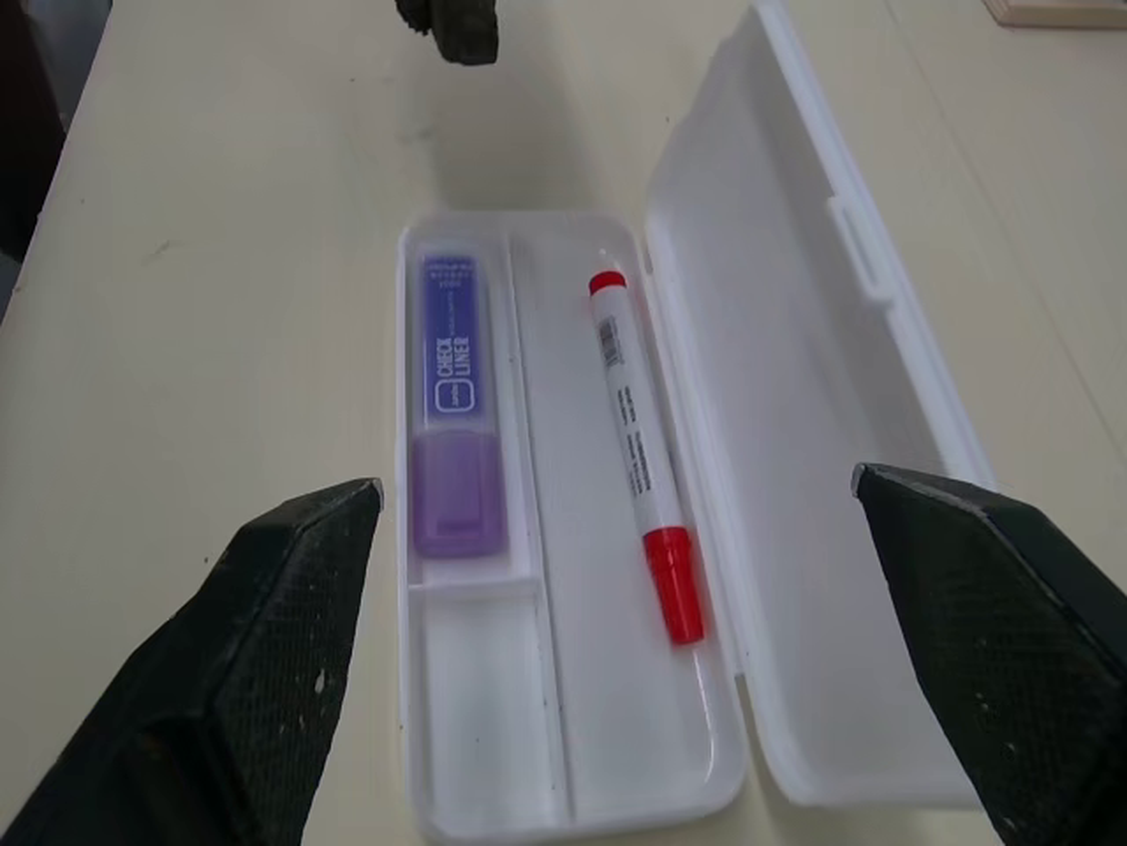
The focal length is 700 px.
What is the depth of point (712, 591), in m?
0.204
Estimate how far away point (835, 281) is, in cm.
16.1
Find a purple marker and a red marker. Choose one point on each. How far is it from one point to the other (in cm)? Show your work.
Purple marker: pixel (455, 450), depth ≈ 20.3 cm
Red marker: pixel (666, 541), depth ≈ 21.0 cm
Difference across the image ≈ 6.9 cm
Depth difference = 21.0 − 20.3 = 0.7 cm
Total distance = √(difference across the image² + depth difference²) = √(6.9² + 0.7²) = 6.9 cm
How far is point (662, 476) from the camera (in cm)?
22.4
